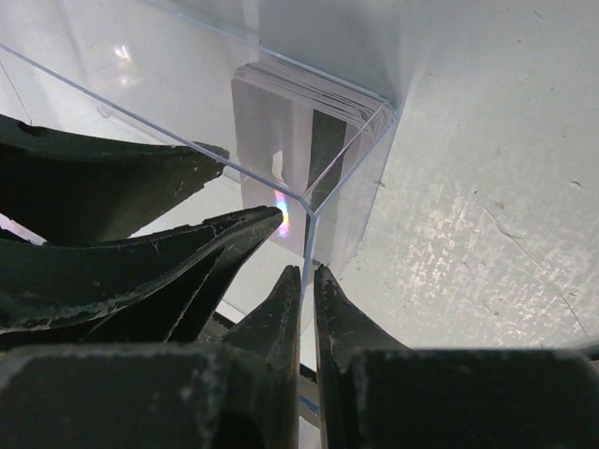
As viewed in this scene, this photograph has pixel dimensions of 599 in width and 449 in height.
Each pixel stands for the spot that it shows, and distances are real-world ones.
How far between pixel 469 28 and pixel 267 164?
9.0 centimetres

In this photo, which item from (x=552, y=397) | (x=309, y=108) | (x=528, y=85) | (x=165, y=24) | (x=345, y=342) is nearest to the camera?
(x=552, y=397)

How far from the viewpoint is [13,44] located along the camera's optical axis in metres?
0.279

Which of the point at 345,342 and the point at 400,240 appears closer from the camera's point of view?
the point at 345,342

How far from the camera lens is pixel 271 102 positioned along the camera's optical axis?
148 millimetres

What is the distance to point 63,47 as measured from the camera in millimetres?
246

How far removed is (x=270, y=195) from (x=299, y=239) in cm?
2.8

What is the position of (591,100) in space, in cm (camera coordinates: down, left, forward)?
(-3.5, -8.2, 11.0)

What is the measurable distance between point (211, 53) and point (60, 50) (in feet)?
0.434

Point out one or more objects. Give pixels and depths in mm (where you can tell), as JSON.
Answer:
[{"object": "credit cards", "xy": [270, 122], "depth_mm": 154}, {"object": "clear box", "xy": [145, 112]}]

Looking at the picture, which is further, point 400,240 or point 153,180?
point 400,240

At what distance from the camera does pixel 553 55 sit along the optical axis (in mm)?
108

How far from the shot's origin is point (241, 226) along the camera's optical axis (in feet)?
0.493

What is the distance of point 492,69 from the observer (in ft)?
0.392

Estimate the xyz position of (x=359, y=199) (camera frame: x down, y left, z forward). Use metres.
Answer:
(-0.011, -0.026, 0.174)

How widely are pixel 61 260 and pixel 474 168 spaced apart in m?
0.131

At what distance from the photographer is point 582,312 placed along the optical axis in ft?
0.517

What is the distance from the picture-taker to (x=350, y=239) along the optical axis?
0.651 feet
